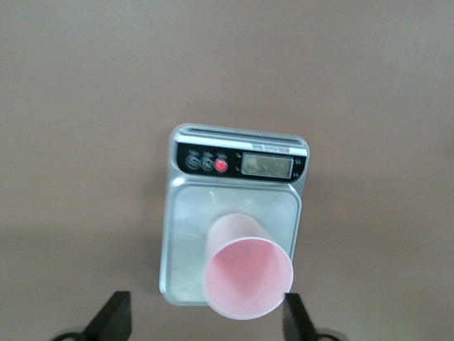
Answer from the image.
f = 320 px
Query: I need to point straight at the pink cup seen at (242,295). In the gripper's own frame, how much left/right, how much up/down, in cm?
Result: Right 2.5 cm, then down 6.2 cm
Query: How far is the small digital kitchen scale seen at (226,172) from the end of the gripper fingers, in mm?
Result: Around 191 mm
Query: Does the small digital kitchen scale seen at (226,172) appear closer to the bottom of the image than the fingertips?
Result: No
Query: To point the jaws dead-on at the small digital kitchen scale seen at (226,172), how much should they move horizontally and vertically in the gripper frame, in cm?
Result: Right 0.9 cm, then up 6.0 cm
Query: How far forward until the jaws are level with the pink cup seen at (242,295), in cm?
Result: Around 14.8 cm
